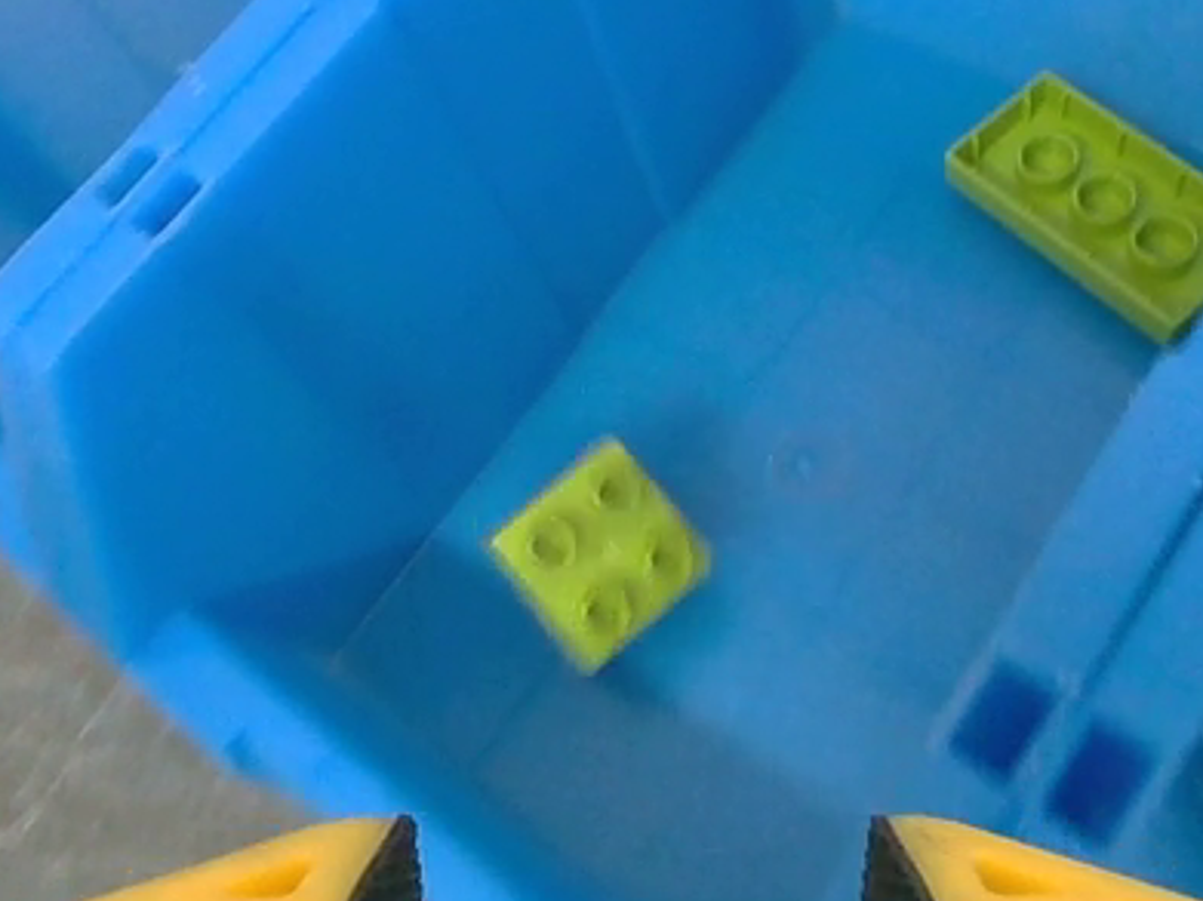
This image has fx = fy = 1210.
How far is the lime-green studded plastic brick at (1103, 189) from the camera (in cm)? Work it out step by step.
Physical size ≈ 3.4 cm
Endpoints: (1054, 264), (1140, 136)
Apparent size = √((1140 - 1054)² + (264 - 136)²) = 154 px
Distance from the camera = focal length · physical size / apparent size = 1210 · 3.4 / 154 = 26.7 cm
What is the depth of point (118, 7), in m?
0.319
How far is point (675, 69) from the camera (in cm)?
26.5
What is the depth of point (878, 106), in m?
0.295
